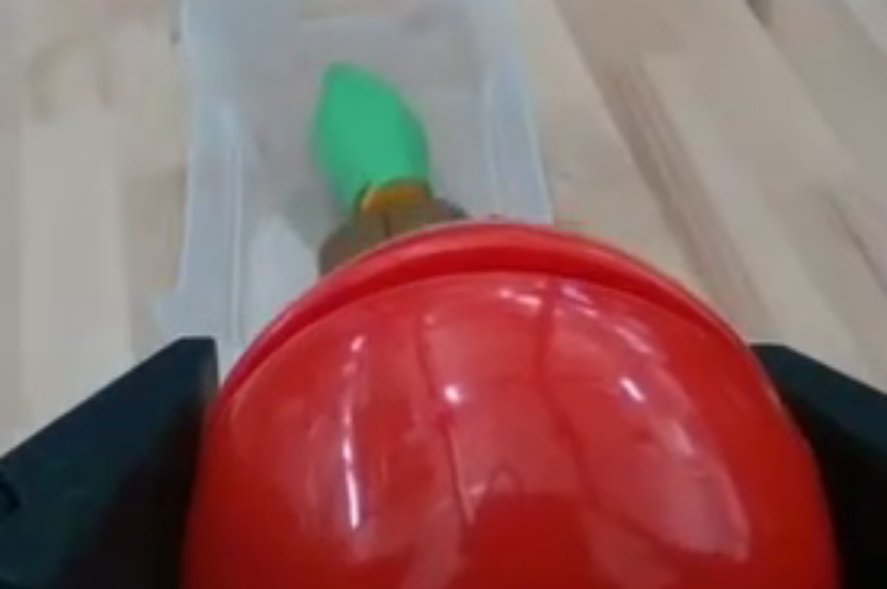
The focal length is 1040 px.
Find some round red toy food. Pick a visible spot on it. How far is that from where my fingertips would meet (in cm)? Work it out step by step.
Where the fingertips would meet: at (504, 402), depth ≈ 11.0 cm
Round red toy food: at (510, 580), depth ≈ 7.0 cm
Ahead = object depth - fingertip depth = 7.0 - 11.0 = -4.0 cm
Right of the fingertips ≈ -0.3 cm
Down from the fingertips ≈ 0.5 cm
Total distance = √(ahead² + right² + down²) = √((-4.0)² + (-0.3)² + 0.5²) = 4.0 cm
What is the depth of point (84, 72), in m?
0.546
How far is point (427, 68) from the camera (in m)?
0.528
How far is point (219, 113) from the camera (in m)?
0.518
